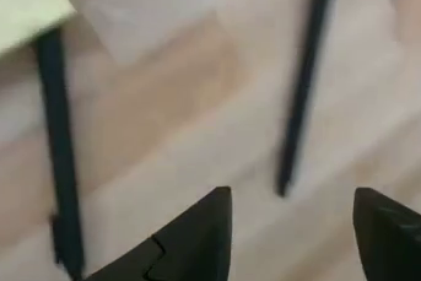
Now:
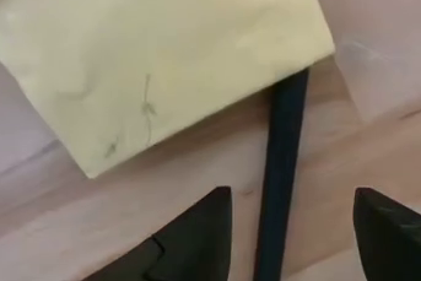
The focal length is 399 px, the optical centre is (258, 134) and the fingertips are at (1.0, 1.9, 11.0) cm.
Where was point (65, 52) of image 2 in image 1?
out of view
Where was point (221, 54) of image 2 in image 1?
out of view
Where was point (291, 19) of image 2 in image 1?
out of view
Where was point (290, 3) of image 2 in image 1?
out of view
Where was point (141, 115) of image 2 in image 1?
out of view
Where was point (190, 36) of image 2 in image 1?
out of view
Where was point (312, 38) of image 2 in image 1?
[54, 5]
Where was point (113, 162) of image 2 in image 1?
out of view
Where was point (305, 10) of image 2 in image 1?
out of view
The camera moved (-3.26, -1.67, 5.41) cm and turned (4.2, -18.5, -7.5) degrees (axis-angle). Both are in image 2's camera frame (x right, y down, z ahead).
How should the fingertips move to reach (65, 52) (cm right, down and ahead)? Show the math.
In image 1: out of view, so can't triangulate
Depth by eye ≈ 9.4 cm
Right of the camera = (x - centre x) · depth / focal length = (65 - 258) · 9.4 / 399 = -4.5 cm
Down from the camera = (y - centre y) · depth / focal length = (52 - 134) · 9.4 / 399 = -1.9 cm
From the fingertips = (right, down, depth) - fingertips = (-4.5, -1.9, 9.4) - (1.0, 1.9, 11.0) = (-5.5, -3.8, -1.6) cm
Between the fingers? no
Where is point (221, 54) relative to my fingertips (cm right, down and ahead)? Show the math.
In image 1: out of view, so can't triangulate
Depth by eye ≈ 10.2 cm
Right of the camera = (x - centre x) · depth / focal length = (221 - 258) · 10.2 / 399 = -0.9 cm
Down from the camera = (y - centre y) · depth / focal length = (54 - 134) · 10.2 / 399 = -2.0 cm
From the fingertips = (right, down, depth) - fingertips = (-0.9, -2.0, 10.2) - (1.0, 1.9, 11.0) = (-1.9, -3.9, -0.8) cm
Between the fingers? no
